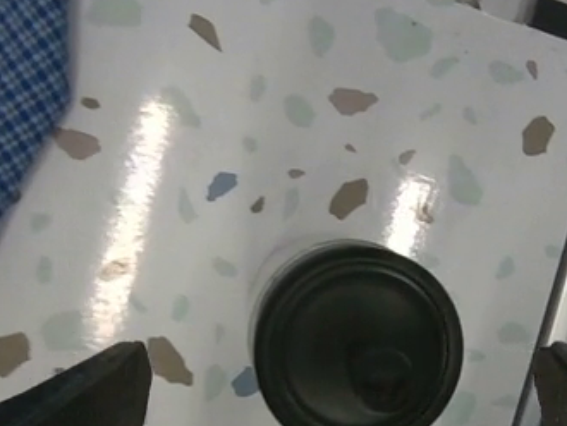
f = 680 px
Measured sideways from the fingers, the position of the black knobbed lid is 4 millimeters to the right.
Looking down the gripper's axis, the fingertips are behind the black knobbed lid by 27 millimeters.
